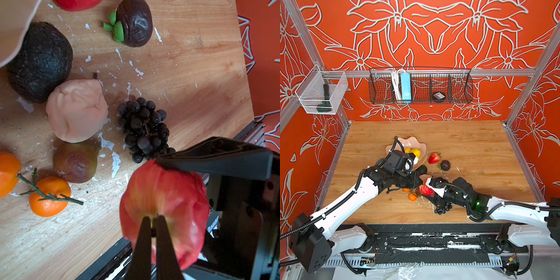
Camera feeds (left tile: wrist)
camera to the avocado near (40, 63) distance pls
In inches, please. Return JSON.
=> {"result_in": 6.4}
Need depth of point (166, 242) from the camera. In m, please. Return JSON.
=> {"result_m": 0.073}
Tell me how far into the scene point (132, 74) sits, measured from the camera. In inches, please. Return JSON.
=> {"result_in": 10.9}
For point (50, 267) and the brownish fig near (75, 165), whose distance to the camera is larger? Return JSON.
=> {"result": "point (50, 267)"}
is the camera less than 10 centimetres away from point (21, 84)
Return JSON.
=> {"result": false}
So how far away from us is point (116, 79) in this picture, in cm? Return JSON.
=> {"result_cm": 26.0}
